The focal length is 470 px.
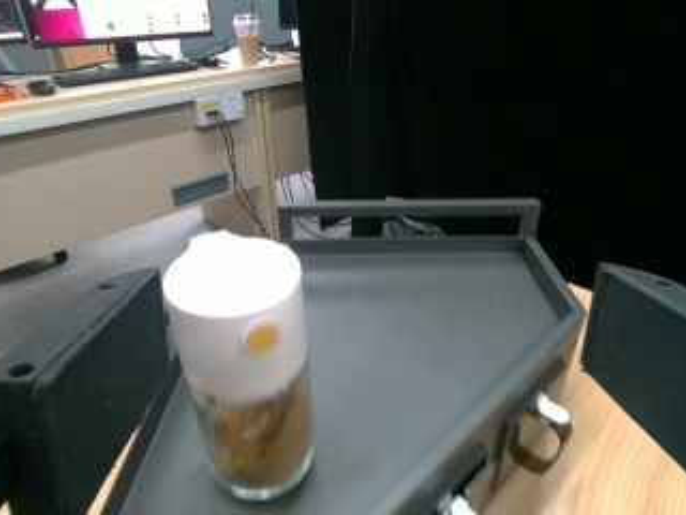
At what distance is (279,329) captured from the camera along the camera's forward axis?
0.623 ft

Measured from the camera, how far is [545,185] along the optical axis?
0.994 meters

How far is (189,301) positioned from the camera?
18.3cm

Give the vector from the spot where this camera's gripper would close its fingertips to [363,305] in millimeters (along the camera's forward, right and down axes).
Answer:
(267, 11, 32)

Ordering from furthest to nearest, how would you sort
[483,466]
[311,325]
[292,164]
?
[292,164] → [311,325] → [483,466]

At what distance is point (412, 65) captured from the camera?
1.216m

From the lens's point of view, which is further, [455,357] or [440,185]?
[440,185]

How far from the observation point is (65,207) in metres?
1.288

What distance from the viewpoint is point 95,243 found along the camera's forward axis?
6.907ft

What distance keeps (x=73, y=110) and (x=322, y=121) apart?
0.669 m

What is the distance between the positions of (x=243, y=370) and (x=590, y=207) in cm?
91.0

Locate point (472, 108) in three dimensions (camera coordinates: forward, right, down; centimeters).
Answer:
(109.4, 30.1, -34.7)

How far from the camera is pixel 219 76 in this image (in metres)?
1.404

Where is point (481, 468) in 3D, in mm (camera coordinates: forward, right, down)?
(279, 82, 126)

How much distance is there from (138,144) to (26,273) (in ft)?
3.166

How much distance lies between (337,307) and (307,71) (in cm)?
110.8

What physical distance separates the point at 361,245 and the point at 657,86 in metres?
0.657

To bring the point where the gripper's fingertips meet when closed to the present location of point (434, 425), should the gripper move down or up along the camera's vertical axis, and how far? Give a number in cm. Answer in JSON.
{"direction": "down", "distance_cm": 9.2}

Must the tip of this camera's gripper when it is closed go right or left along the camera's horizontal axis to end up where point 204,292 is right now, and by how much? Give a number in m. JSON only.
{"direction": "left", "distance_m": 0.061}

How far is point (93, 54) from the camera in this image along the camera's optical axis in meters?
2.232

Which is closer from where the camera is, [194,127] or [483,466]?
[483,466]

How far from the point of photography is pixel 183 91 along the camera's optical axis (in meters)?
1.330

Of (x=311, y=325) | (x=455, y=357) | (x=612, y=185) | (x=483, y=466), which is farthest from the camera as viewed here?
(x=612, y=185)

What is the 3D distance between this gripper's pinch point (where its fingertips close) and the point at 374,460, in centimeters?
17.8

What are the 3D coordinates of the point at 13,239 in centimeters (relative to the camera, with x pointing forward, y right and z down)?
(123.5, -90.2, -5.0)

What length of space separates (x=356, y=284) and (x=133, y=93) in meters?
1.137

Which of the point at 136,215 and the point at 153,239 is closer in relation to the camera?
the point at 136,215
